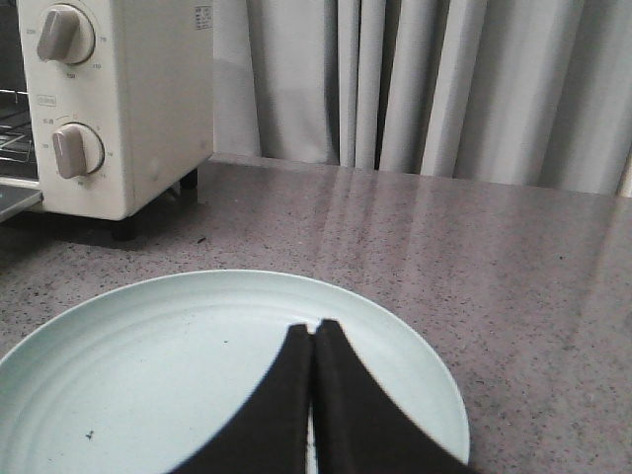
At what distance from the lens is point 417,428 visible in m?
0.071

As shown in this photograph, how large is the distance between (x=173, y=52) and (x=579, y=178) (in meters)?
0.556

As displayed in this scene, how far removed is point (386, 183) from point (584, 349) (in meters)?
0.340

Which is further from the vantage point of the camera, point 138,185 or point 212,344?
point 138,185

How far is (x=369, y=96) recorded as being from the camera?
2.132 feet

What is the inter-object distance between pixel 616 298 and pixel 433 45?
16.16 inches

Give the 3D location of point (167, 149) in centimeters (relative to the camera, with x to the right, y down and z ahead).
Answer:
(-13.1, -6.6, 41.5)

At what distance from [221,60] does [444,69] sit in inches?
11.48

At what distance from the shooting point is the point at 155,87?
377 millimetres

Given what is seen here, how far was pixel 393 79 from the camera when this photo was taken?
0.653 metres

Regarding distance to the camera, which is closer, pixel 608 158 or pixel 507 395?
pixel 507 395

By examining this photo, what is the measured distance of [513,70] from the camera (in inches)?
24.93

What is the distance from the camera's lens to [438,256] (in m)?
0.418

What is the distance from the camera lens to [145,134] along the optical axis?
0.372 m

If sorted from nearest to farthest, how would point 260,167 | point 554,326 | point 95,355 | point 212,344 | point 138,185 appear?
1. point 95,355
2. point 212,344
3. point 554,326
4. point 138,185
5. point 260,167

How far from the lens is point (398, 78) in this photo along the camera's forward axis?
0.649 metres

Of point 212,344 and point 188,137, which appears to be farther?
point 188,137

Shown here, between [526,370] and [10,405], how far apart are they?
0.855 ft

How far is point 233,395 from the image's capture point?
238mm

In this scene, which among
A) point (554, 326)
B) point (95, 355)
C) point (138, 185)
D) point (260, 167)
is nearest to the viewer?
point (95, 355)

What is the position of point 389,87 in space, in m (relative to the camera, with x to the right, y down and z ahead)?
(0.095, -0.190, 0.662)

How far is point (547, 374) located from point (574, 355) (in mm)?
31

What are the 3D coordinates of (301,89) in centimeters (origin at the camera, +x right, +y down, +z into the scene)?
(-2.6, -19.2, 67.6)
